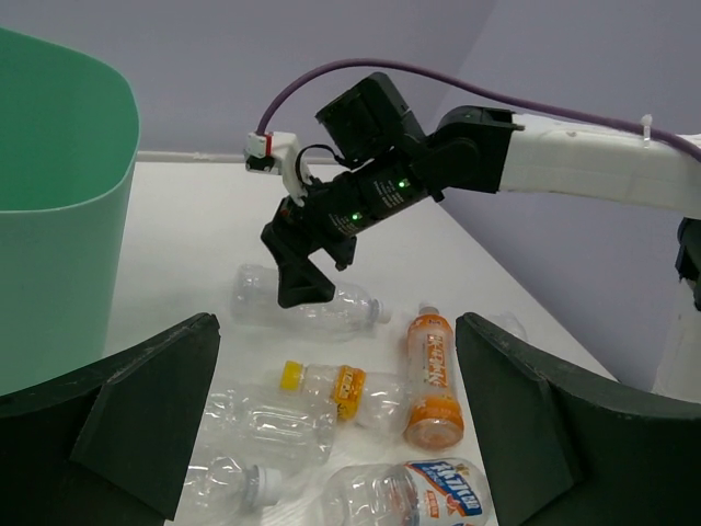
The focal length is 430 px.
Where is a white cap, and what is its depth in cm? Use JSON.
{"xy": [268, 493], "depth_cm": 36.7}
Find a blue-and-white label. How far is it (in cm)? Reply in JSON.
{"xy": [449, 503], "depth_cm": 39.6}
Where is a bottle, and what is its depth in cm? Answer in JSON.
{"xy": [436, 426], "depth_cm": 47.7}
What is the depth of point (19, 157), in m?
0.357
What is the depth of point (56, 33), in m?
0.535
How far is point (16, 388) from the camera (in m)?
0.287
